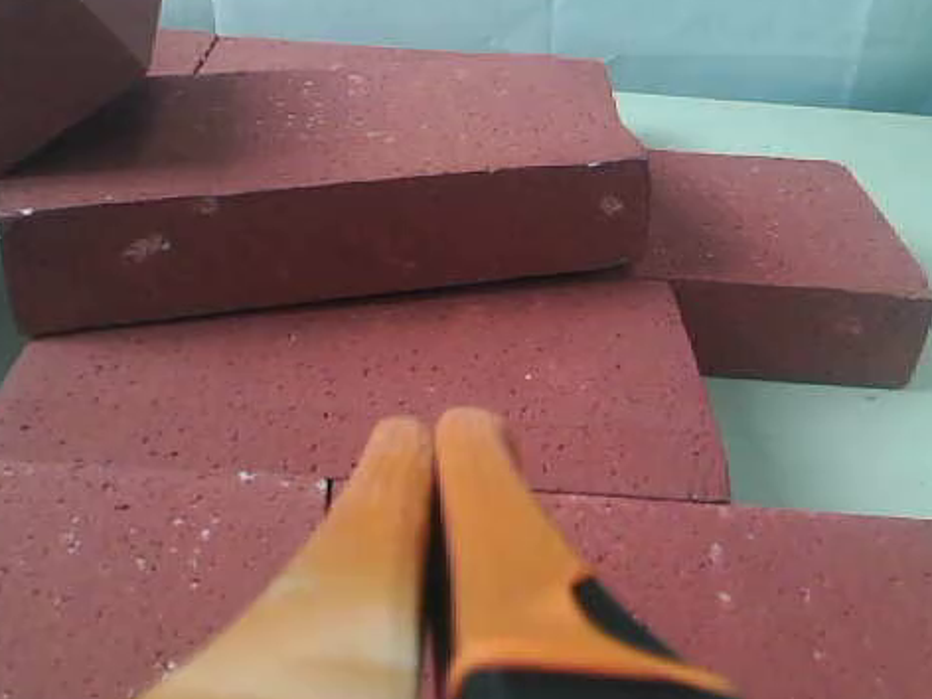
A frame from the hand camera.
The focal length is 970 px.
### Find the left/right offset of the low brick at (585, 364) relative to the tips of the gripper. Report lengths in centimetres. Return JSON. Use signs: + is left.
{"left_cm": -5.4}

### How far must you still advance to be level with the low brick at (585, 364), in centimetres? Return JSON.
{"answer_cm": 20.7}

